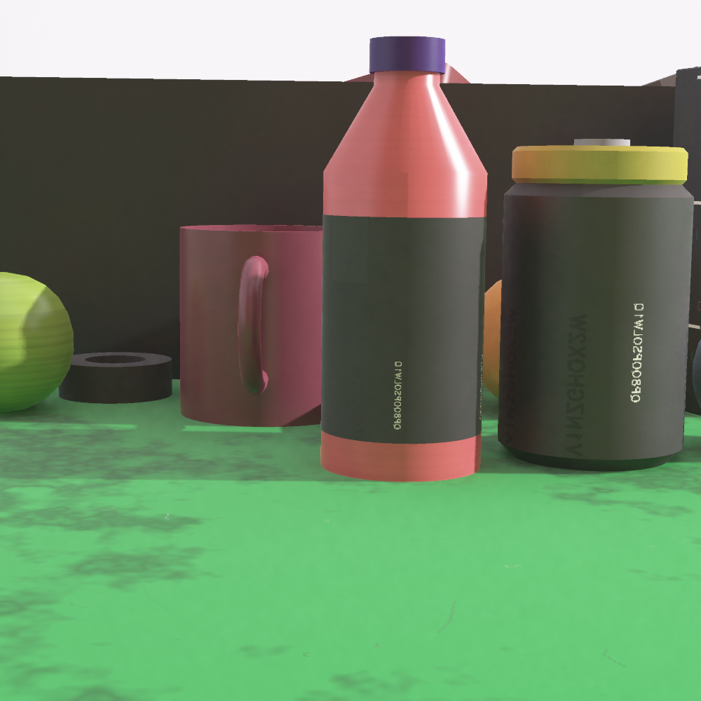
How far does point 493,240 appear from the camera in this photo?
0.79m

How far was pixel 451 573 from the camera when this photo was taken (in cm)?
41.3

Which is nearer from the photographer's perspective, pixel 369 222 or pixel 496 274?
pixel 369 222

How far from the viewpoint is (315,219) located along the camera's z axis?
0.79 meters

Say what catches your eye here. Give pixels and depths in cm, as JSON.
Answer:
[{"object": "jar", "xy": [595, 306], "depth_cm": 54.5}, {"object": "mug", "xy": [284, 324], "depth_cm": 64.4}]

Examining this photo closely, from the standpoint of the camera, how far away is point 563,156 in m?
0.55

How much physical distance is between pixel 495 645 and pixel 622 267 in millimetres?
233

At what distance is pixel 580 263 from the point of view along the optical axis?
1.787 ft

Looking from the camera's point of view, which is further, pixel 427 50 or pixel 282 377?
pixel 282 377

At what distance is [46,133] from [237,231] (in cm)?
19.3

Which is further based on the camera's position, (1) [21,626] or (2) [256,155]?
(2) [256,155]

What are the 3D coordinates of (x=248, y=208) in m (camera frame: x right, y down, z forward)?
(-0.058, -0.081, 0.785)

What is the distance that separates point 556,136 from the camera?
787 millimetres

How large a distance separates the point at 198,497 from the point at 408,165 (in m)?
0.15

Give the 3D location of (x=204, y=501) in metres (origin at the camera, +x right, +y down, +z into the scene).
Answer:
(-0.053, 0.055, 0.499)

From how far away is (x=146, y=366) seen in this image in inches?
28.11

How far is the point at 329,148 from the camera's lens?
0.78m

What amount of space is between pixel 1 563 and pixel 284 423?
246 mm
